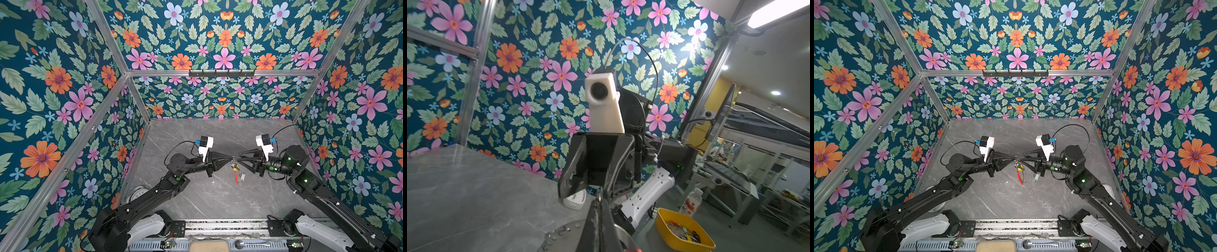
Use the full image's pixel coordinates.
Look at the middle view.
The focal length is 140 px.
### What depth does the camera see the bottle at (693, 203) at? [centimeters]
78.0cm

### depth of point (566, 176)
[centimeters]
16.6cm

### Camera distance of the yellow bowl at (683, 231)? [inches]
27.5in

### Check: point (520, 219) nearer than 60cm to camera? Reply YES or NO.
YES

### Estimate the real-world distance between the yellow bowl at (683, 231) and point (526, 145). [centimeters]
88.9cm

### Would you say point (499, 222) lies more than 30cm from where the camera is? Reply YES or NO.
YES

